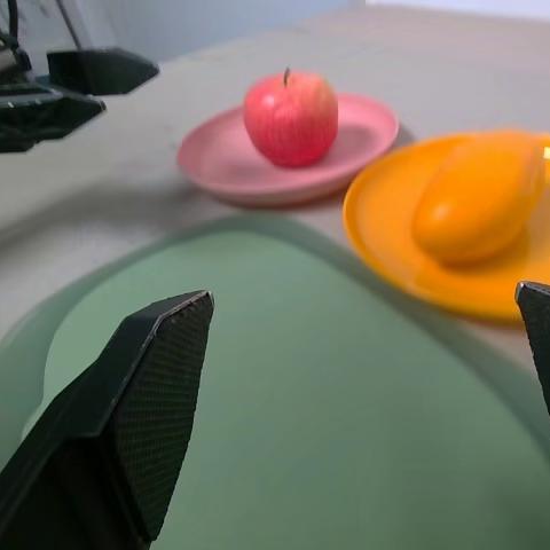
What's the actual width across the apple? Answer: 2.9 inches
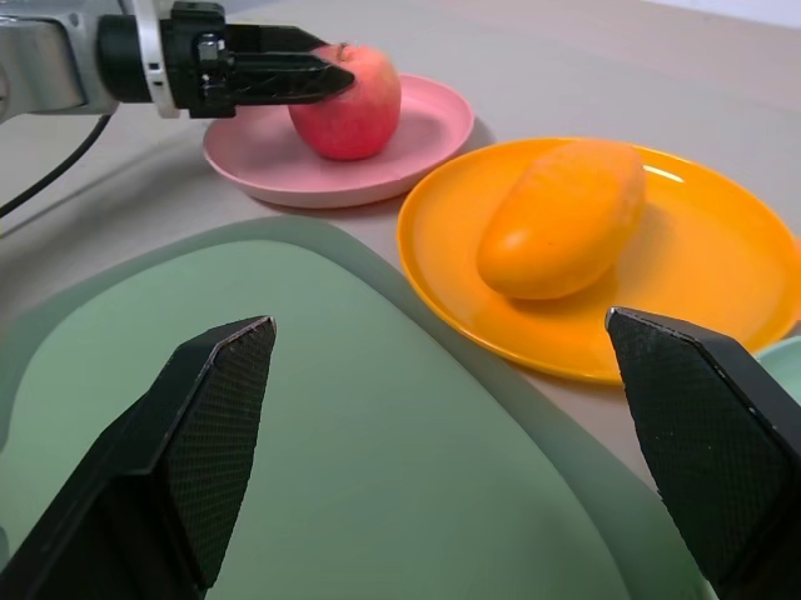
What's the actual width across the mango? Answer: 2.3 inches
